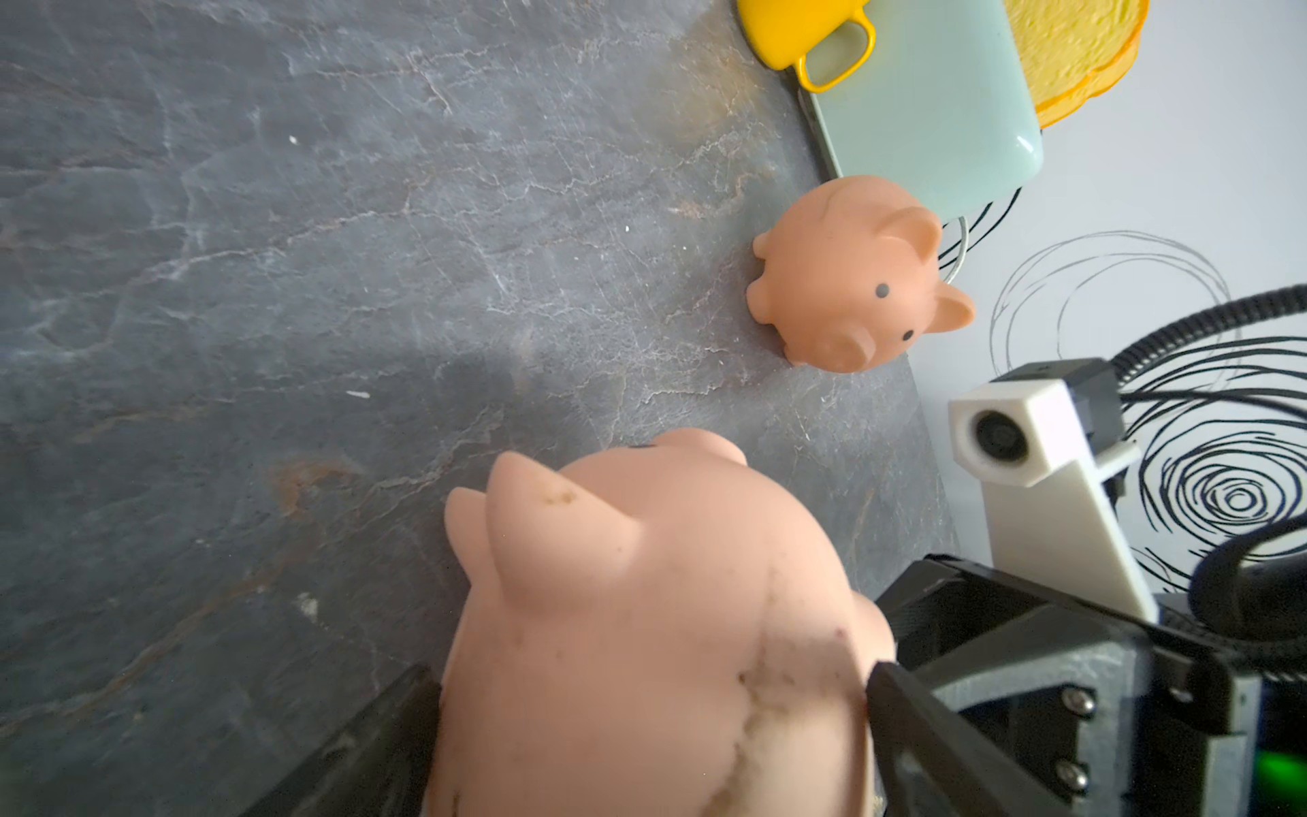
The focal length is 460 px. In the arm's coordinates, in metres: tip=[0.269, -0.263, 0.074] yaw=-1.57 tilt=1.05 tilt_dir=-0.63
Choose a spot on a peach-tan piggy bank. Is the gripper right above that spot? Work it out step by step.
Peach-tan piggy bank: at (851, 293)
Where the gripper would land: (649, 671)
Gap right in the image ~ 0.161 m
Gap up in the image ~ 0.153 m
Image right, in the arm's axes = (cos(yaw), sin(yaw)) = (cos(-1.57), sin(-1.57)) = (0.001, -1.000)
Image up, in the arm's axes = (-sin(yaw), cos(yaw)) = (1.000, 0.001)
Move = gap right * image right + gap up * image up = 0.161 * (0.001, -1.000) + 0.153 * (1.000, 0.001) = (0.153, -0.161) m
Goal = tip + move = (0.269, -0.263) + (0.153, -0.161) = (0.422, -0.424) m
Length of the move = sqrt(0.153**2 + (-0.161)**2) = 0.222 m
Lined up (within 0.02 m)? 0.222 >= 0.02, so no
